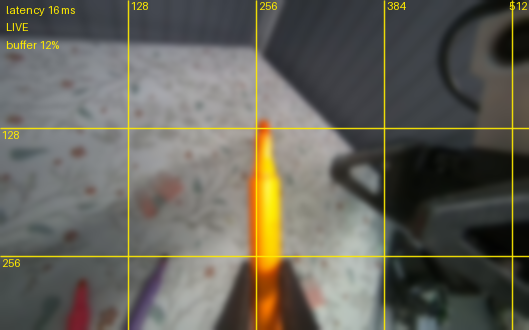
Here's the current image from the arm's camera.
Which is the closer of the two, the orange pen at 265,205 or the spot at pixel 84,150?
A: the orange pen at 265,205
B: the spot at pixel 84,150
A

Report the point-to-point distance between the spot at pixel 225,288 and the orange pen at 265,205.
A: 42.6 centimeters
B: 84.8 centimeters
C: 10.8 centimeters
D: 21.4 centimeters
D

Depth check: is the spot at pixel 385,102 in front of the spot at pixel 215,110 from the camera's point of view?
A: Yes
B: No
B

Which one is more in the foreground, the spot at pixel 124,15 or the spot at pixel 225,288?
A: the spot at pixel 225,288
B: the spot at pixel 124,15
A

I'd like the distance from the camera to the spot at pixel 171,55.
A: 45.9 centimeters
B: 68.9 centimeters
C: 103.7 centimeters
A

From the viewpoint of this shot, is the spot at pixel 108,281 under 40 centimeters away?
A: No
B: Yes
B

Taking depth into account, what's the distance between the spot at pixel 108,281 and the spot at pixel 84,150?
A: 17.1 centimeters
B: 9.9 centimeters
A

